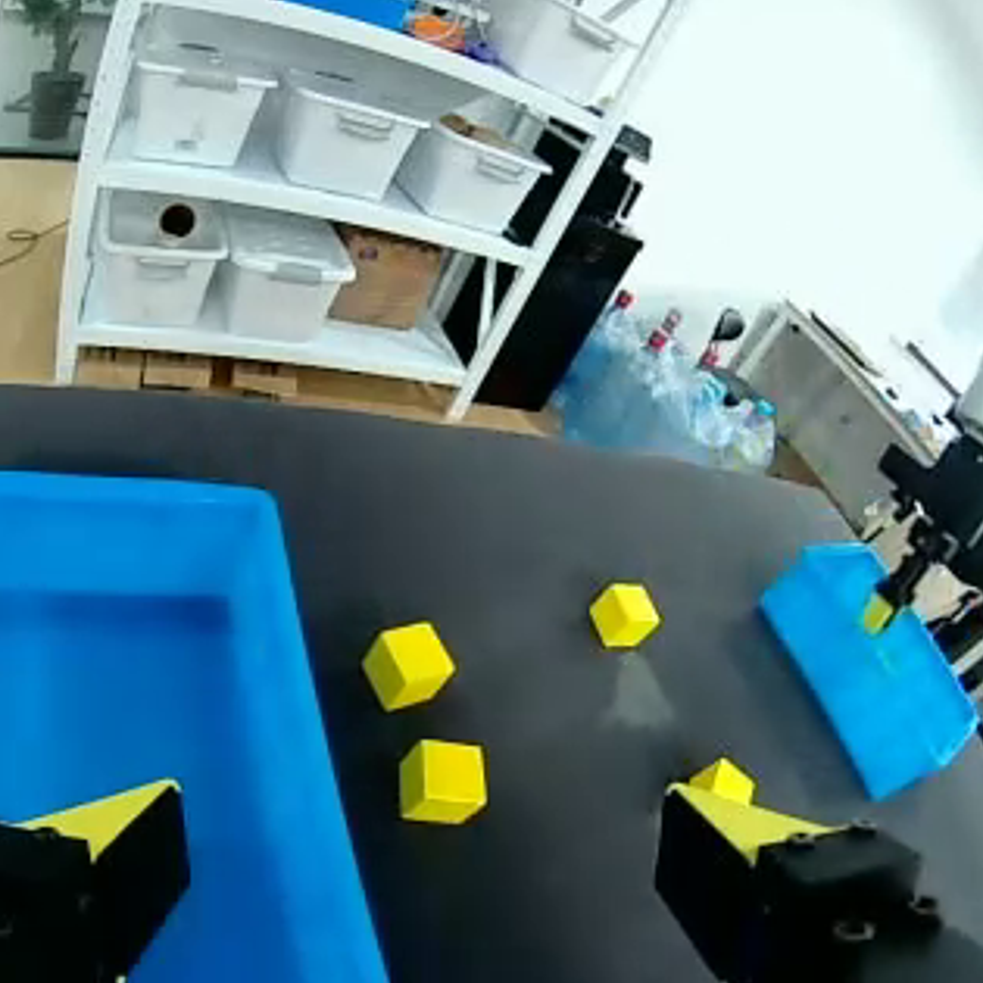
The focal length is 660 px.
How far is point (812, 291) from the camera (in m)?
2.553
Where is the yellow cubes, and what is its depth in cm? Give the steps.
Pixel: (444, 778)
Edges: (401, 783), (485, 783)
Apparent size = 485 - 401 = 84 px
Actual size ≈ 3.8 cm
Distance from the camera = focal length × actual size / apparent size = 660 × 3.8 / 84 = 29.9 cm
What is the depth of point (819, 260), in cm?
241.3
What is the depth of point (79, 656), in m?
0.272
